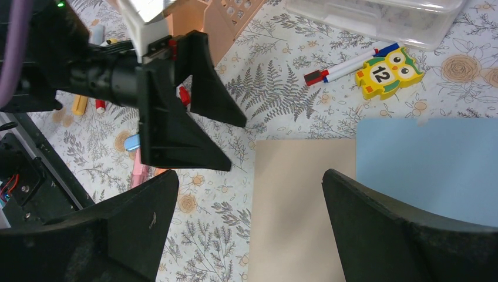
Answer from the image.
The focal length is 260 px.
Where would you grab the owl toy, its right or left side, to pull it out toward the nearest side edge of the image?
right
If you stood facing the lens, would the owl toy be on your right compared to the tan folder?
no
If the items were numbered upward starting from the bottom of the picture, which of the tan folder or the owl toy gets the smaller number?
the tan folder
